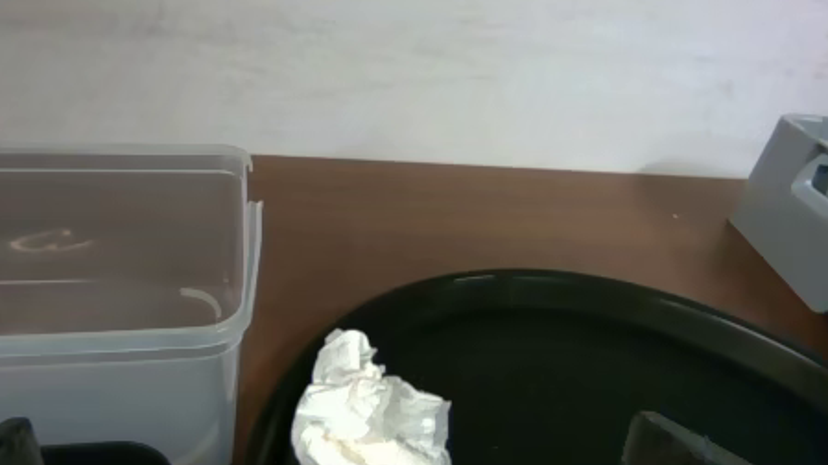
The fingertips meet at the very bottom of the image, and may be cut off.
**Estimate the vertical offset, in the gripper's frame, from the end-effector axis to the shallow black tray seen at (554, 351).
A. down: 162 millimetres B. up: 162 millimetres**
A

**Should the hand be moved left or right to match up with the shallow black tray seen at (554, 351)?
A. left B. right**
B

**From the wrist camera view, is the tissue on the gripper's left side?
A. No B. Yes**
A

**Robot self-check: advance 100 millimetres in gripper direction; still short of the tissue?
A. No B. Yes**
B

